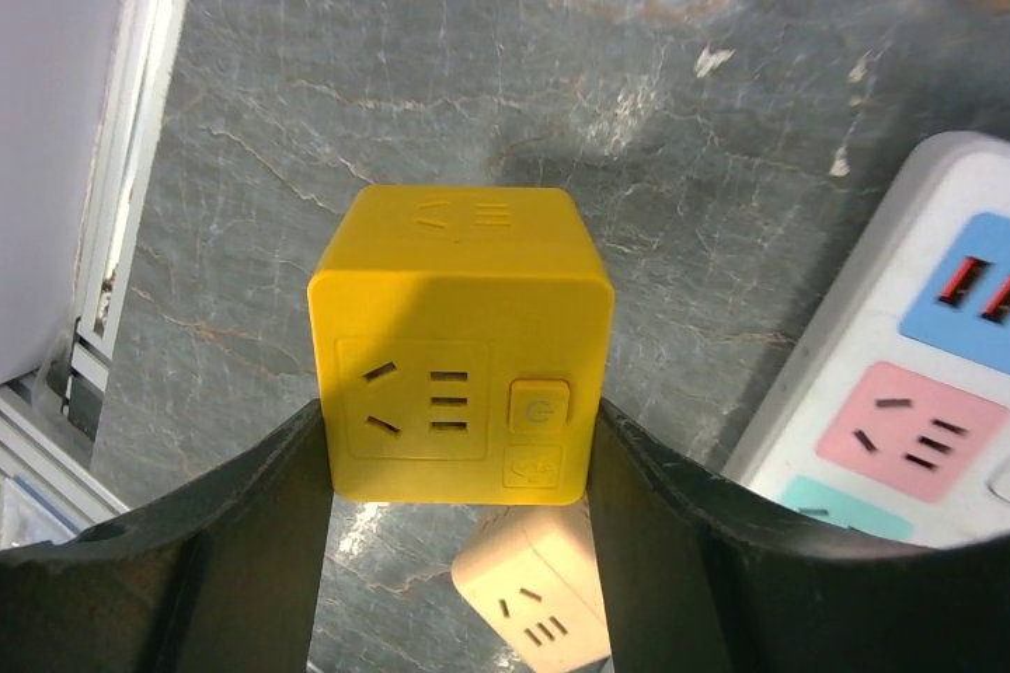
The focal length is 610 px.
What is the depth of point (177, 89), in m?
0.25
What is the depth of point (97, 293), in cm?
33.5
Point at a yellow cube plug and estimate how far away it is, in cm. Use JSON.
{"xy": [460, 290], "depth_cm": 11.4}
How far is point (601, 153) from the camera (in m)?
0.20
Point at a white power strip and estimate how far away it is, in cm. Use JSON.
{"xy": [898, 440], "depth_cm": 16.5}
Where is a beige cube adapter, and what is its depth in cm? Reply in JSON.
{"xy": [526, 571], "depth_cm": 20.0}
